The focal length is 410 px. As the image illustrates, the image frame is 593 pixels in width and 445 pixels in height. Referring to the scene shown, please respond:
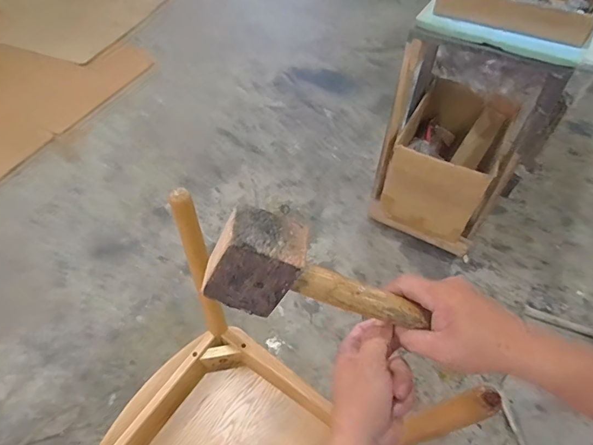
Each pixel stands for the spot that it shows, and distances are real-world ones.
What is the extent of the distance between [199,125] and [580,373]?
80.25 inches

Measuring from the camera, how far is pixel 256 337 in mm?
1449

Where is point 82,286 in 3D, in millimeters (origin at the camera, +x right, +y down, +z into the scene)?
(-835, 247, 1569)

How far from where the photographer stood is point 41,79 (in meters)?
2.401

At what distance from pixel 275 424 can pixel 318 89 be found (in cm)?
184.9

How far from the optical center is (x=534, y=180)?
1.906 meters

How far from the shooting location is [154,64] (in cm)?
244.3

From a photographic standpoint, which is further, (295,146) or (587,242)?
(295,146)

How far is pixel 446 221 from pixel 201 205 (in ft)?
3.276

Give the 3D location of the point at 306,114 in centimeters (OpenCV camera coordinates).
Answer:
(5.0, -56.3, 217.6)

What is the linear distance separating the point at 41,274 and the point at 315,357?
1106 mm

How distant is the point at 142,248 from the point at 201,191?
0.379 meters

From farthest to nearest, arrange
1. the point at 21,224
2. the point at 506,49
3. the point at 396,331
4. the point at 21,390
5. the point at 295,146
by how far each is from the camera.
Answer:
the point at 295,146
the point at 21,224
the point at 21,390
the point at 506,49
the point at 396,331

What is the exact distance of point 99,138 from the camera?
209.7 cm

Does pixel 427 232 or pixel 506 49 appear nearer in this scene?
pixel 506 49

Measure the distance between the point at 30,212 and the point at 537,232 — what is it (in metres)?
2.114

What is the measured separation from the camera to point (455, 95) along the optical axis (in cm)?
148.7

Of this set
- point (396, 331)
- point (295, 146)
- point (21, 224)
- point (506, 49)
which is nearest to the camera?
point (396, 331)

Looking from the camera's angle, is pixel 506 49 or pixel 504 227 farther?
pixel 504 227

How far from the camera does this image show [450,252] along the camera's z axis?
163.5cm

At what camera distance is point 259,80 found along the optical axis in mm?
2337

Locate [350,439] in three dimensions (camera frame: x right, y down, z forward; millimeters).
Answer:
(45, 186, 357)

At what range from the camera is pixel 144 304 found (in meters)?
1.511
